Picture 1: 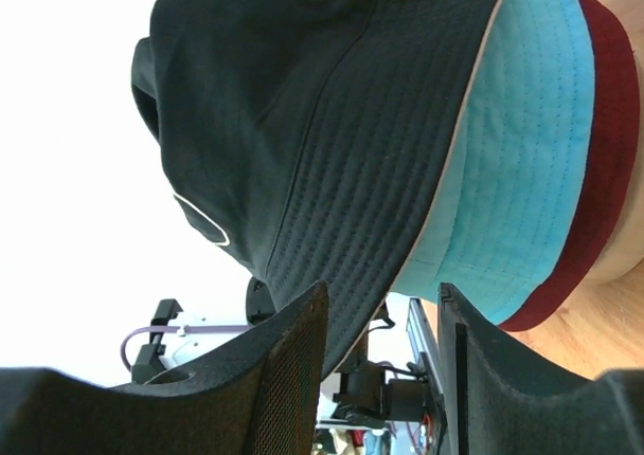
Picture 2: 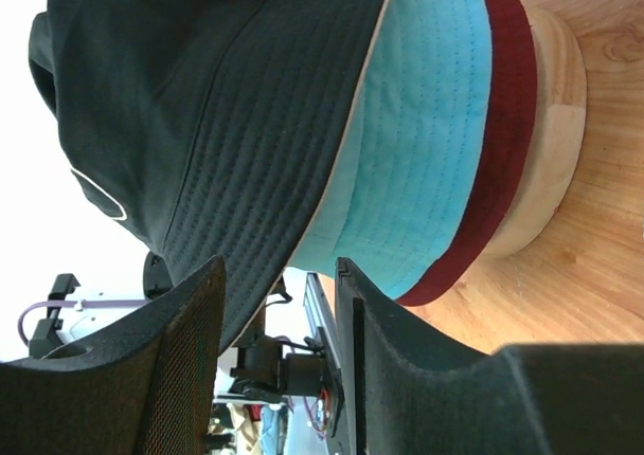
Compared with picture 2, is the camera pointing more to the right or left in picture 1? left
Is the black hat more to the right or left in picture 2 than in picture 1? left
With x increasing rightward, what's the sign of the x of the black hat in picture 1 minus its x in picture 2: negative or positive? positive
